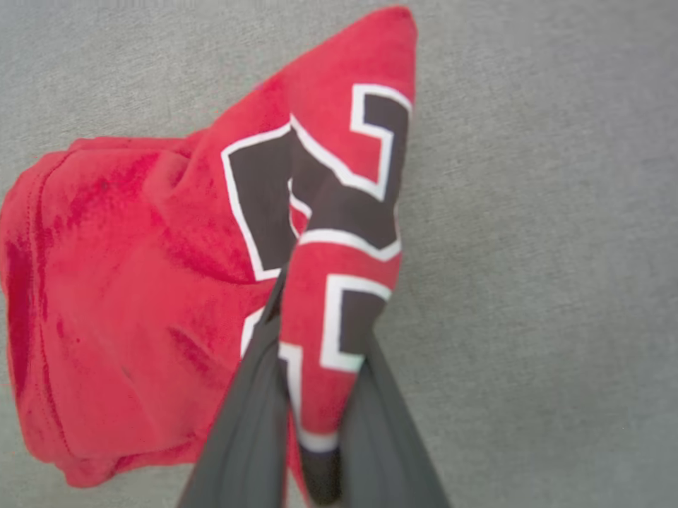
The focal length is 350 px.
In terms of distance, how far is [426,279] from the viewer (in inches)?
6.80

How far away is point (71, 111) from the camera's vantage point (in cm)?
21.4

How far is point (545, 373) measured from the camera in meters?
0.16

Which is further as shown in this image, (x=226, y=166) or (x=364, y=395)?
(x=226, y=166)

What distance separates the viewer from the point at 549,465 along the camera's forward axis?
161 millimetres

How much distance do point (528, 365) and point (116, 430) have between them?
0.641ft

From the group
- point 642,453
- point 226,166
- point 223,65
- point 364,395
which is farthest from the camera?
point 223,65

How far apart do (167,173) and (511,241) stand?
16.5 centimetres

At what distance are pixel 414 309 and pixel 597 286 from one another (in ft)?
0.27

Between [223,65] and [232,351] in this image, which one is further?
[223,65]

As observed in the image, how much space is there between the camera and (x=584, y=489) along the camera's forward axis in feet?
0.52

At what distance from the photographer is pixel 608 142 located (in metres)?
0.17

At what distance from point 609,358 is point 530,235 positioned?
2.50 inches

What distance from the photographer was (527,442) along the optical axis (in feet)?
0.53

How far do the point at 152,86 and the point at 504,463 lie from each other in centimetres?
28.4

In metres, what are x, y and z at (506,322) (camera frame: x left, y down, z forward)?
(-0.077, 0.032, 0.169)

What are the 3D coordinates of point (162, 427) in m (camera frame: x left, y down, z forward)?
(0.079, 0.078, 0.149)

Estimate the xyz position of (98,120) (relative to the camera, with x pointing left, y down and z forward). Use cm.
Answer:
(15.6, -8.7, 20.9)

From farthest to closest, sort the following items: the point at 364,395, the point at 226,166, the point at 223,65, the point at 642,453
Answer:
1. the point at 223,65
2. the point at 642,453
3. the point at 226,166
4. the point at 364,395

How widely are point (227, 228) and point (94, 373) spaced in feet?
0.34

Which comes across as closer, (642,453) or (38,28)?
(642,453)

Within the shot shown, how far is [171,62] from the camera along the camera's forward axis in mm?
210

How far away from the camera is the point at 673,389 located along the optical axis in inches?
6.22
